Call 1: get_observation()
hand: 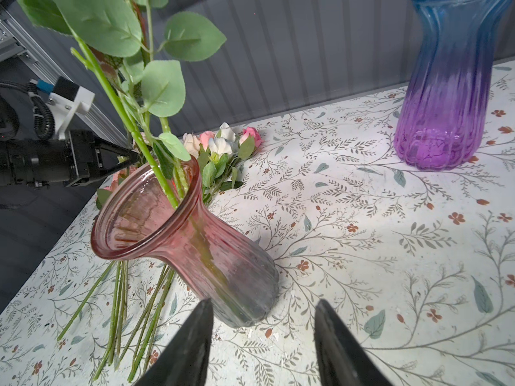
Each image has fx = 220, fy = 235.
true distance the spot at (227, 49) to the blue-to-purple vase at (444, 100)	46.7 cm
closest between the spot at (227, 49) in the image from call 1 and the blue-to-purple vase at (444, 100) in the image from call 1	The blue-to-purple vase at (444, 100) in the image from call 1
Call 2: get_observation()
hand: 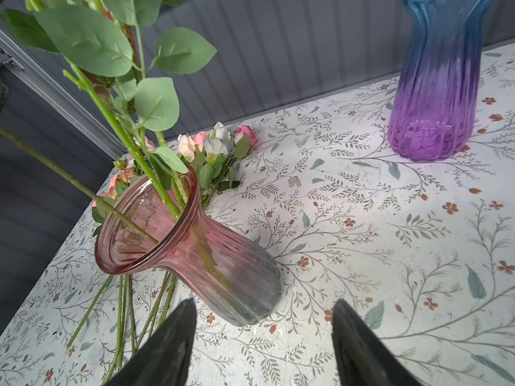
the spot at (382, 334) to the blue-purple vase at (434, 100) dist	27.3 cm
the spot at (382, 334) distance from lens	24.4 cm
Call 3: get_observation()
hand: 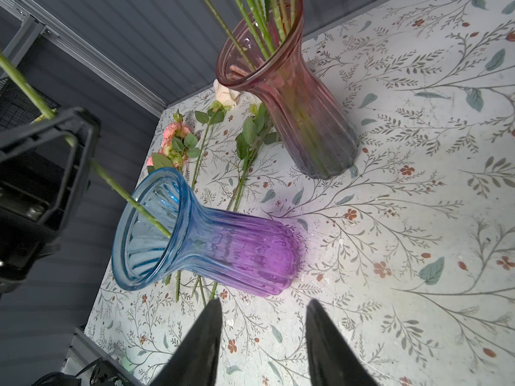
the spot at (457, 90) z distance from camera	27.8 cm
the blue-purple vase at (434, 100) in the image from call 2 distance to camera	26.6 cm
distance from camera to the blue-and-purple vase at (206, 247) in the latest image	21.0 cm
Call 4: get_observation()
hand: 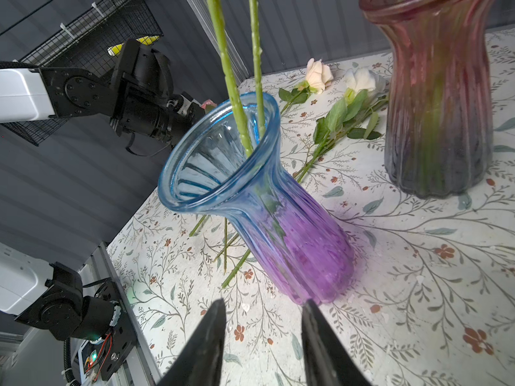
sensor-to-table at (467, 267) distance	21.3 cm
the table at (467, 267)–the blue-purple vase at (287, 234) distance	19.2 cm
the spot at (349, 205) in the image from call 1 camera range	34.7 cm
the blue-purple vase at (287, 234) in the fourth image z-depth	18.4 cm
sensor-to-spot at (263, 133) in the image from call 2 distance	54.3 cm
